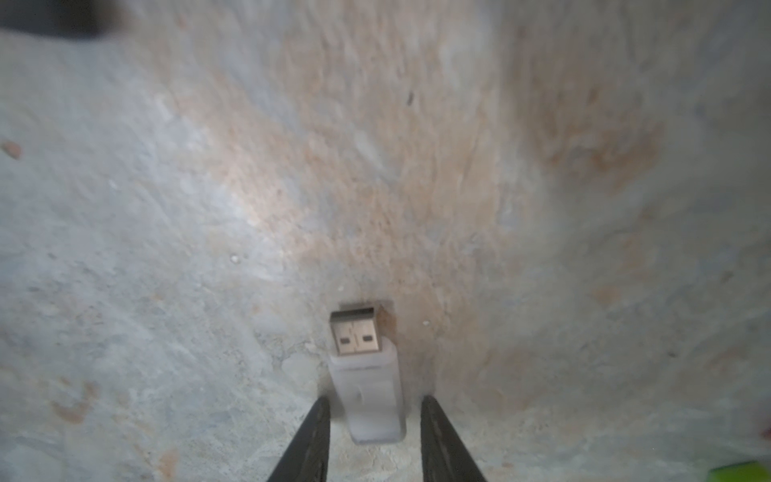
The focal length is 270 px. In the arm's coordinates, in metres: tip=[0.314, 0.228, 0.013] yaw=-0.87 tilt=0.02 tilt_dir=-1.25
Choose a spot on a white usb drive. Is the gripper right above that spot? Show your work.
White usb drive: at (367, 389)
Going straight down, the gripper lands at: (376, 409)
Error right in the image ≈ -0.003 m
Error up in the image ≈ 0.013 m
Image right, in the arm's axes = (cos(yaw), sin(yaw)) = (cos(-0.87), sin(-0.87)) = (0.645, -0.764)
Image up, in the arm's axes = (-sin(yaw), cos(yaw)) = (0.764, 0.645)
Move = error right × image right + error up × image up = -0.003 × (0.645, -0.764) + 0.013 × (0.764, 0.645) = (0.008, 0.011) m
Goal = tip + move = (0.314, 0.228) + (0.008, 0.011) = (0.322, 0.239) m
Length of the move = √(0.008² + 0.011²) = 0.014 m
Lined up (within 0.02 m)? 0.014 < 0.02, so yes
